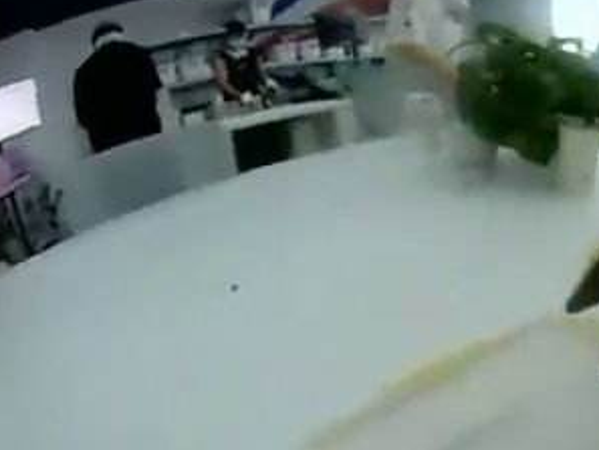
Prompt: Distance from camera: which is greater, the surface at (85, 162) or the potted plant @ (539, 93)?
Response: the surface at (85, 162)

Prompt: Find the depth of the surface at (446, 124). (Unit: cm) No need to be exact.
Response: 85 cm

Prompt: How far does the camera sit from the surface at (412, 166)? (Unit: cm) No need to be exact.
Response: 86 cm

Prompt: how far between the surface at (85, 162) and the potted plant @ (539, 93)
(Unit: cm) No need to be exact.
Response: 90 cm

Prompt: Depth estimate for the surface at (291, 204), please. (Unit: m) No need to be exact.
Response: 0.73 m

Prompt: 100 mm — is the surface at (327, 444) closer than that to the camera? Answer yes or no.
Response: no

